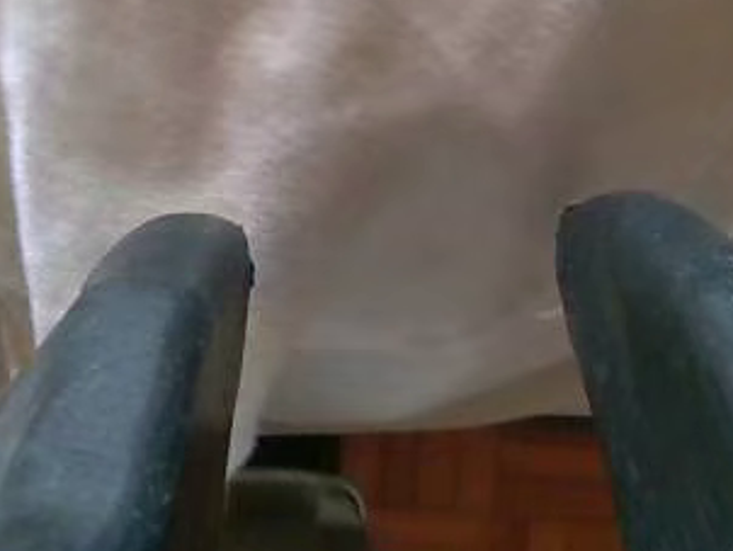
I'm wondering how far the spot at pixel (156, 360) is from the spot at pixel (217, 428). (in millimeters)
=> It comes to 10 mm.
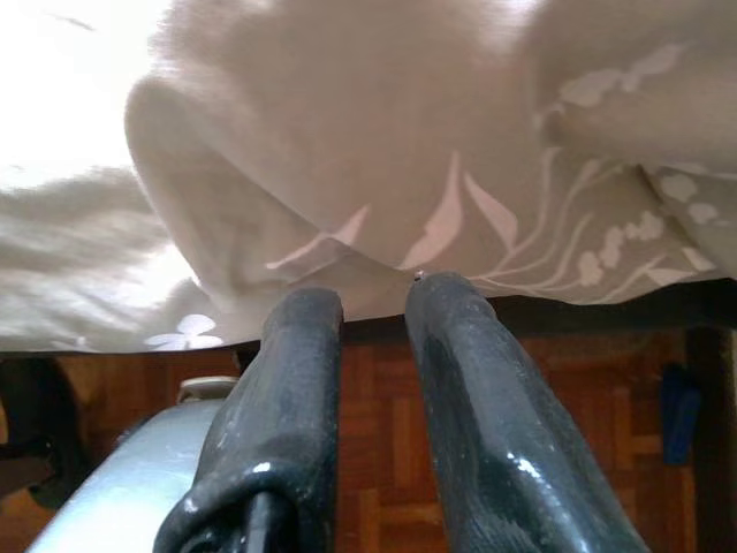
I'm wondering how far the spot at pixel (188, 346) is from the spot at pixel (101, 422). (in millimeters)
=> It comes to 490 mm.
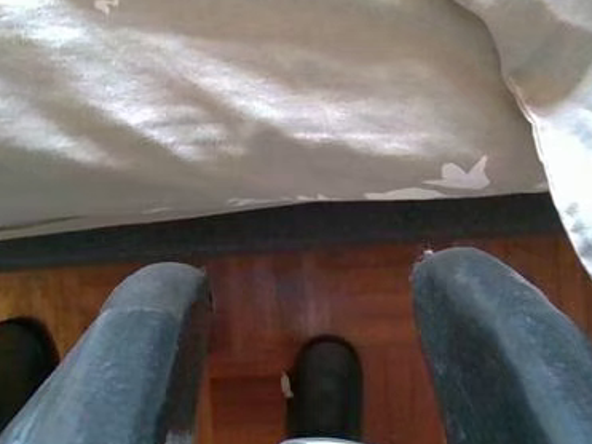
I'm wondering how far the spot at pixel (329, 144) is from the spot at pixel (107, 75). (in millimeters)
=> It comes to 85 mm.
